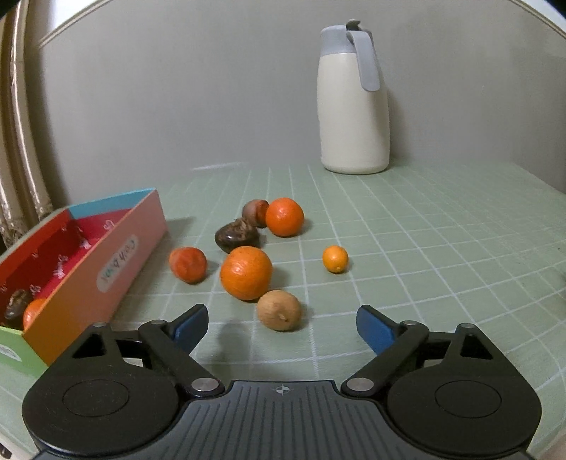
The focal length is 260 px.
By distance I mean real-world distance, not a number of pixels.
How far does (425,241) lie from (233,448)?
245mm

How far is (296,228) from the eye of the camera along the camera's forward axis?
0.26 m

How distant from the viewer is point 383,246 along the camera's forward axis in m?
0.23

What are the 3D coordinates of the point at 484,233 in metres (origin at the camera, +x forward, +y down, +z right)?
(0.228, -0.012, 0.222)

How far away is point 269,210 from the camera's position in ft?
0.86

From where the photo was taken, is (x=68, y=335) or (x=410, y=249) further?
(x=410, y=249)

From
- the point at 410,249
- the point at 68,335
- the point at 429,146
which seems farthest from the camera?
the point at 429,146

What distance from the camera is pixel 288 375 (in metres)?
0.13

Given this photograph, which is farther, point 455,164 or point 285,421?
point 455,164

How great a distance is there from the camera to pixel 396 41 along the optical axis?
39.8 centimetres

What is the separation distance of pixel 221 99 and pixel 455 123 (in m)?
0.53

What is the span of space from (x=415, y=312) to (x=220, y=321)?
13.3 centimetres

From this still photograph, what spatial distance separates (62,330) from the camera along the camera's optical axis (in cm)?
11.8

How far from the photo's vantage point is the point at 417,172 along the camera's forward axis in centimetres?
42.0

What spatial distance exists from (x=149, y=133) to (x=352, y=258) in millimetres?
532

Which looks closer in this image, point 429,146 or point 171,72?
point 171,72

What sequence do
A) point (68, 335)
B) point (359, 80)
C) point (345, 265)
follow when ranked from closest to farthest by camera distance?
point (68, 335), point (345, 265), point (359, 80)

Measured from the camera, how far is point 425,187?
0.35 metres

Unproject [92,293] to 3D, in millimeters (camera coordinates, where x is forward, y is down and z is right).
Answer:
(159, 36, -141)

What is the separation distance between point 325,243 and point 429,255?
0.10m

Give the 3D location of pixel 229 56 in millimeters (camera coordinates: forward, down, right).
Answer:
(432, -382, -108)

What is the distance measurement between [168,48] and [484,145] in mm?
777

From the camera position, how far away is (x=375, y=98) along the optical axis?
35.4 centimetres
